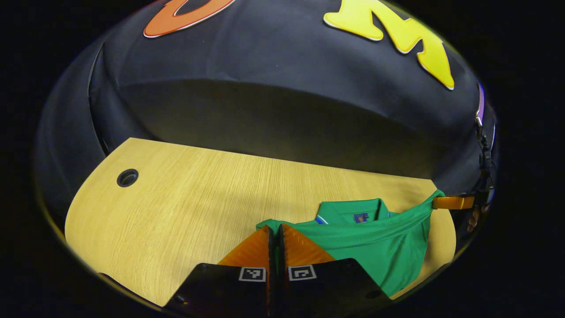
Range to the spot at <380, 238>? That's 15.6 centimeters.
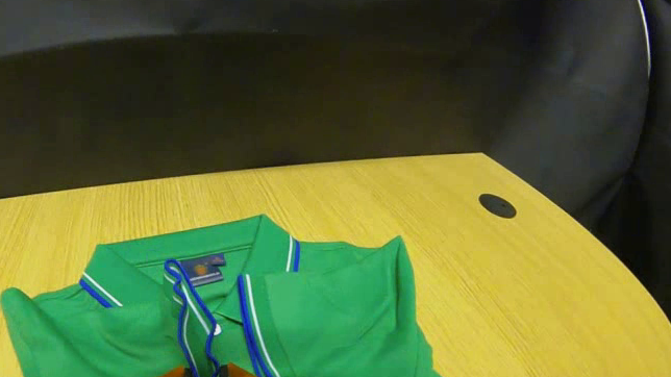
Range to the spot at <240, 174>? That's 31.3 centimeters.
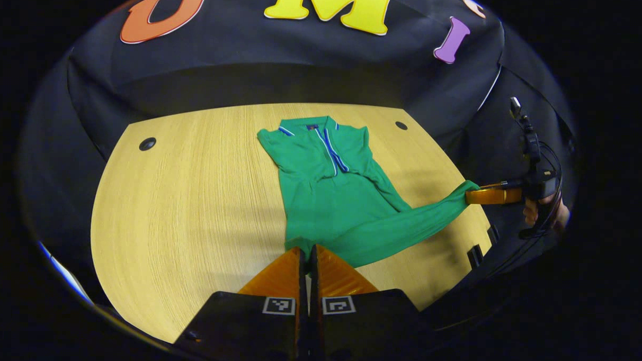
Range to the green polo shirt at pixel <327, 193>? That's 28.4 centimeters.
